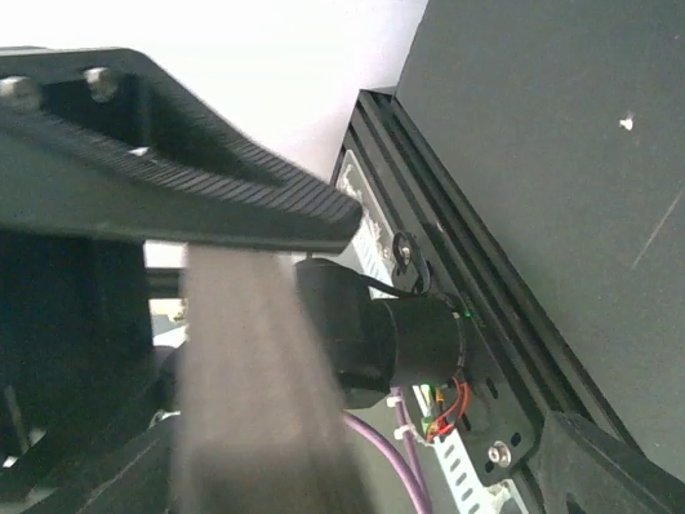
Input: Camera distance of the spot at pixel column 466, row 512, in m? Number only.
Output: 0.358
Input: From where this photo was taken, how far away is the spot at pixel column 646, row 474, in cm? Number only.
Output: 6.4
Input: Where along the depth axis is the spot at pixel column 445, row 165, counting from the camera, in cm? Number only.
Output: 40.3
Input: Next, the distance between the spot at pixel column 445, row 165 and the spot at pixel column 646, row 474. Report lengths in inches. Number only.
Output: 14.0
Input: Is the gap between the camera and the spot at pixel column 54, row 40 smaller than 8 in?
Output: No.
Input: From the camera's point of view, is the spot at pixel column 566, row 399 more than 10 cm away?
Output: Yes.
